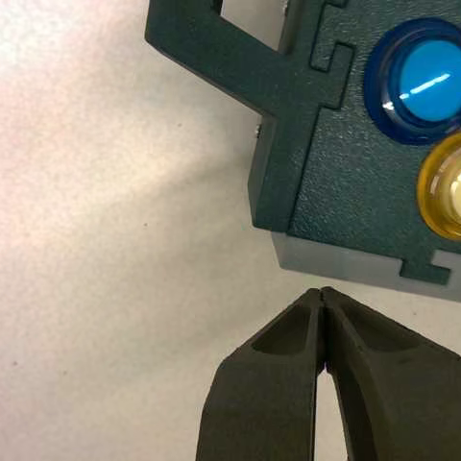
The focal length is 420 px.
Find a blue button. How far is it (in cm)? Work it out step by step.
Pixel: (437, 69)
Edges: (436, 40), (436, 121)
Size in pixels = 121 - 40 = 81 px
Real size ≈ 2.2 cm
Depth = focal length · real size / size in pixels = 420 · 2.2 / 81 = 11.4 cm
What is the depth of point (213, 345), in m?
0.227
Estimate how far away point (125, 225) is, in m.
0.204
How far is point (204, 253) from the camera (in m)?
0.213
